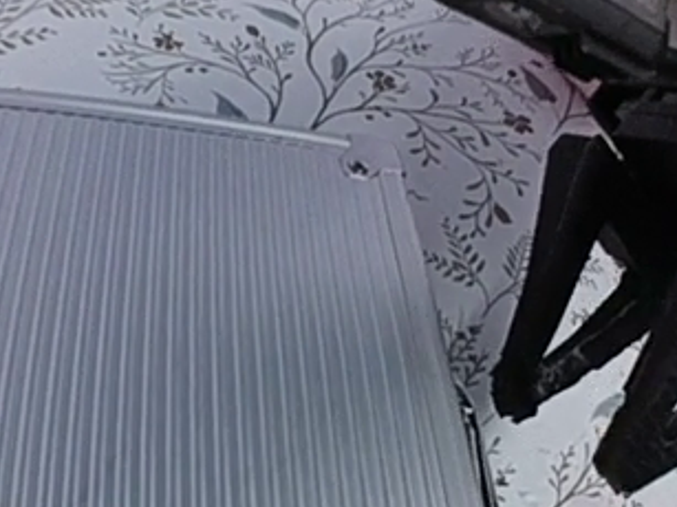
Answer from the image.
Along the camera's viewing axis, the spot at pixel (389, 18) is 41cm out.
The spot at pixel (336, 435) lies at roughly 15cm from the camera.
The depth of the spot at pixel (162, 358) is 15cm.
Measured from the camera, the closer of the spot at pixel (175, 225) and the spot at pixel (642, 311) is the spot at pixel (175, 225).
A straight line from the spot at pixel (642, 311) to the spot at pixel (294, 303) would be 11cm long.
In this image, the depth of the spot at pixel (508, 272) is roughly 30cm.
